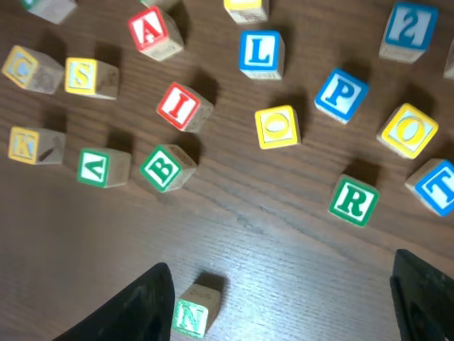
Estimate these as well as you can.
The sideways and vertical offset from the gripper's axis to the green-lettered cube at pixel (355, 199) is 61 millimetres to the right and 45 millimetres down.
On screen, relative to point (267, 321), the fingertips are higher.
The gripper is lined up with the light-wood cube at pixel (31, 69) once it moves 220 millimetres to the left and 39 millimetres up.
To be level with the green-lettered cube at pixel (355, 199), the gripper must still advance 128 millimetres.
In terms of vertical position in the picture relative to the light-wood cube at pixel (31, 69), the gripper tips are further down.
